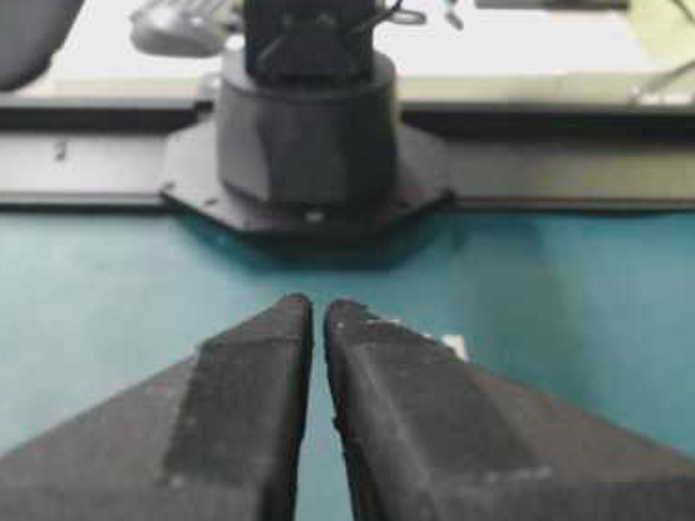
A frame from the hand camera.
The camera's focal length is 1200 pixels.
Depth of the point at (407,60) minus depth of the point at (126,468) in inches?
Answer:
40.9 inches.
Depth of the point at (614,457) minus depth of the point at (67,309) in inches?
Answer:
-24.5 inches.
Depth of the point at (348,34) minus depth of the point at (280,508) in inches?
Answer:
25.1 inches.
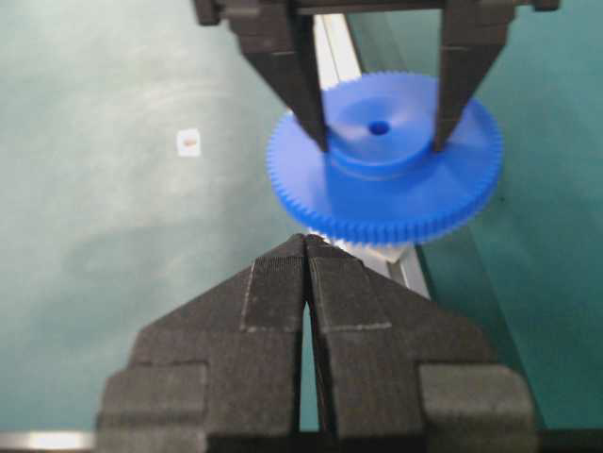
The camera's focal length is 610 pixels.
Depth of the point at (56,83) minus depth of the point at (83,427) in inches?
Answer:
7.4 inches.
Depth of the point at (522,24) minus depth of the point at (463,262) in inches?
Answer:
4.9 inches.
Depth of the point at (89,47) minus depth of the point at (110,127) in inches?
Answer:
2.8 inches.
